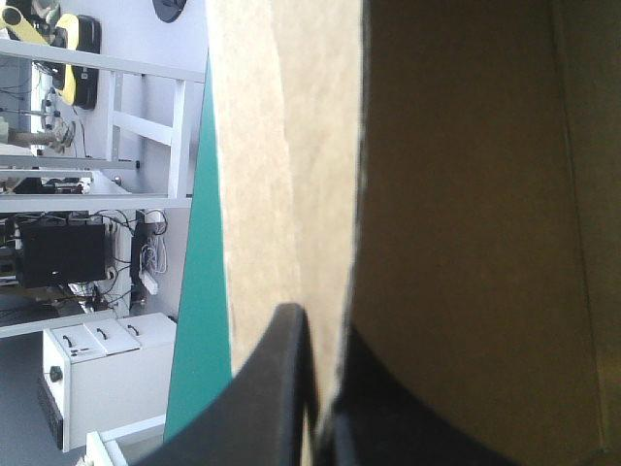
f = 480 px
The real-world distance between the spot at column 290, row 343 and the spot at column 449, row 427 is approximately 36 mm.
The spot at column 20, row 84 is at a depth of 2695 mm.
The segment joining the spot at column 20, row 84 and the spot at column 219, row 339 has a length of 2801 mm.
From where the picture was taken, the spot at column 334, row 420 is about 70 mm away.
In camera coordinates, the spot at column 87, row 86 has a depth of 2211 mm.
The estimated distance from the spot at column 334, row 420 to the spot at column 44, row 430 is 2249 mm.
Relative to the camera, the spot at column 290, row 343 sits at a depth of 94 mm.
